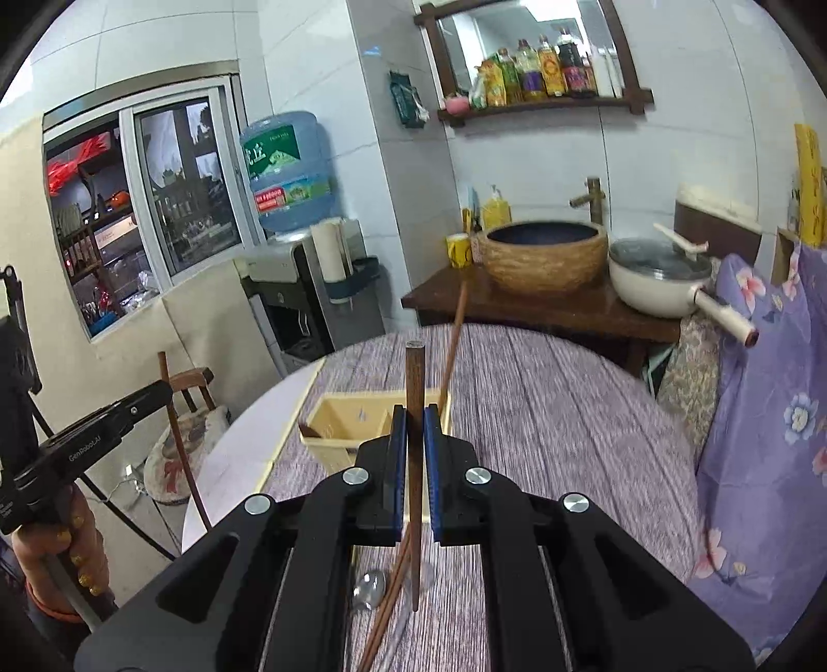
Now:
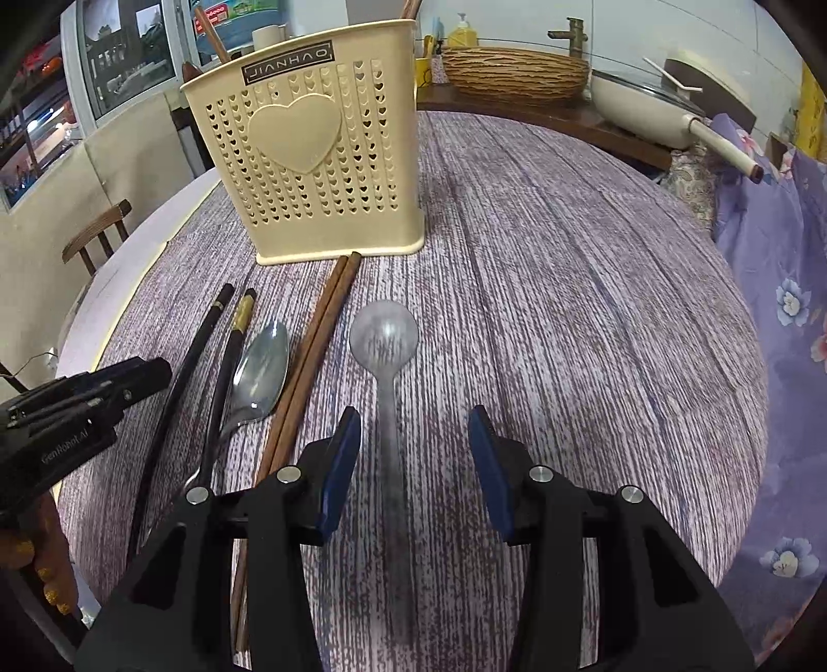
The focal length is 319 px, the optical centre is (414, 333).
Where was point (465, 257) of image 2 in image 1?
hidden
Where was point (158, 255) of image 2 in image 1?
[266, 474]
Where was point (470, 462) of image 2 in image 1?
[467, 635]
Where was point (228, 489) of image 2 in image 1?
[352, 640]
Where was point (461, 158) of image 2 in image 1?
[492, 414]
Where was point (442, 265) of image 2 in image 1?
hidden
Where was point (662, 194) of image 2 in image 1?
[652, 412]
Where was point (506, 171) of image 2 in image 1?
[523, 428]
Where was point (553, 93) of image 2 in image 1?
[577, 282]
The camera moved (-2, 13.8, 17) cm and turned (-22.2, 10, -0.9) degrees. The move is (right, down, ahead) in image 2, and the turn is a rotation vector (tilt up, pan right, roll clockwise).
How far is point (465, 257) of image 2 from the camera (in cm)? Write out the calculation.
Match in image 1: hidden, so can't triangulate
Depth by eye ~ 21.1 cm
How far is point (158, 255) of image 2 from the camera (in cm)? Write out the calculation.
Match in image 1: (266, 474)
Lens distortion: too large to triangulate
Depth by eye ~ 26.9 cm
